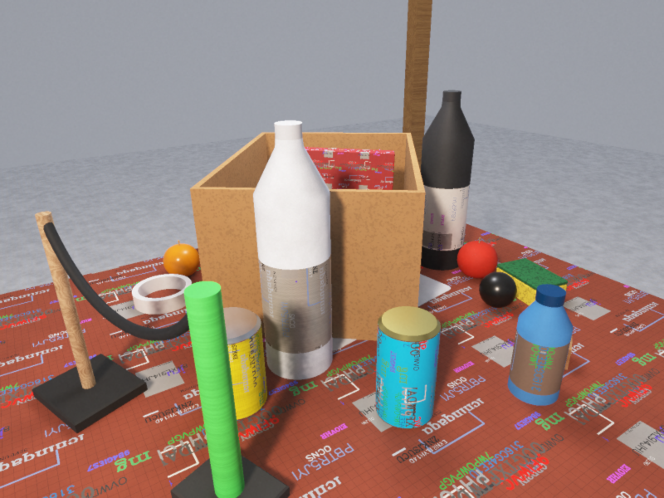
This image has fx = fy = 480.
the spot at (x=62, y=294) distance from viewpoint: 53.0 centimeters.
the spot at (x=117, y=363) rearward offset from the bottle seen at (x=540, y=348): 9.2 centimeters.
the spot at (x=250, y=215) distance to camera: 63.3 centimeters.
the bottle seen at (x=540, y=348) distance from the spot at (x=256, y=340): 31.3 centimeters.
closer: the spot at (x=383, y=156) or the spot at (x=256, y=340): The spot at (x=256, y=340).
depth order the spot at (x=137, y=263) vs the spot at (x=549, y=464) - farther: The spot at (x=137, y=263).
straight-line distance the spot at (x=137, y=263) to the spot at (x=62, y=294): 41.8 centimeters.
